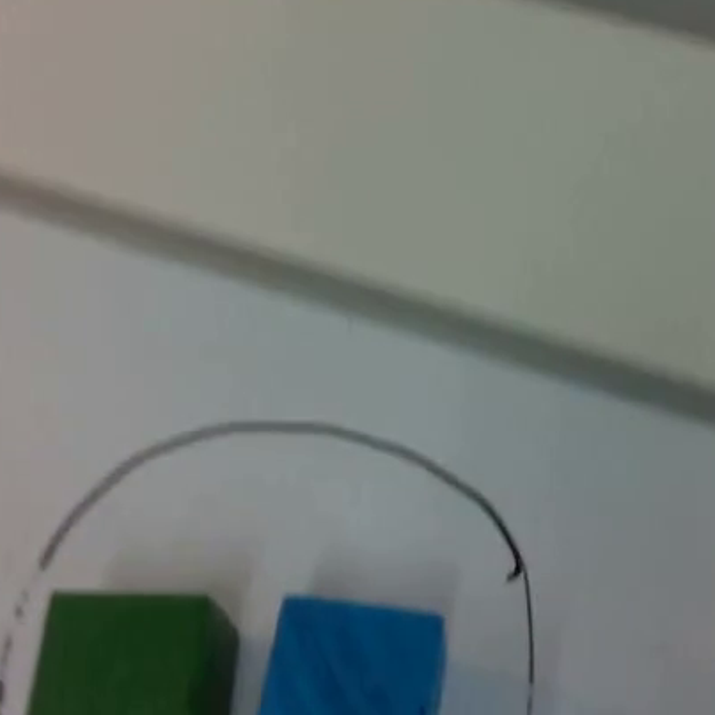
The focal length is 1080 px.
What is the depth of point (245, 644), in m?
0.371
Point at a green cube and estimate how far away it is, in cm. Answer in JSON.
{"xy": [119, 653], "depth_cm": 31.9}
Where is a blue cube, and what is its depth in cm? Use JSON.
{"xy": [345, 657], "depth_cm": 31.9}
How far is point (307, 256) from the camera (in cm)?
44.6
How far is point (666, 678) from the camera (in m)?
0.368
